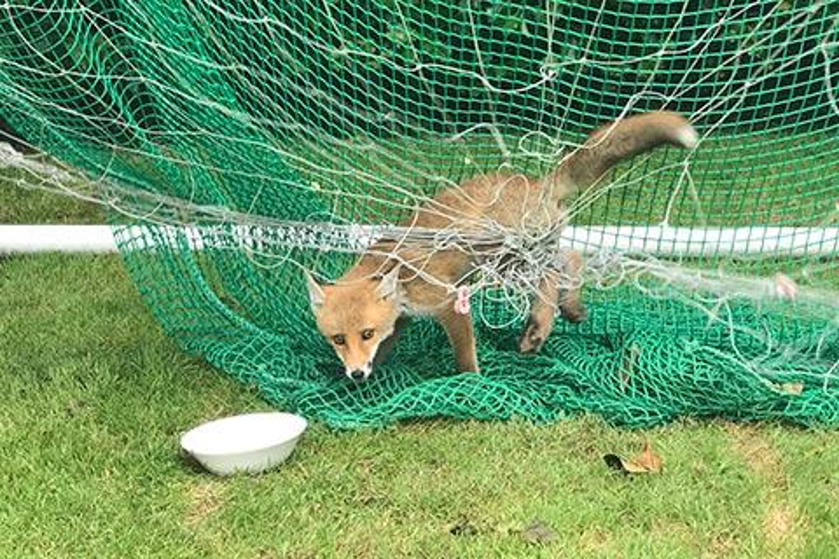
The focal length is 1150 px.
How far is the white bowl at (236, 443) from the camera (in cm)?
352.0
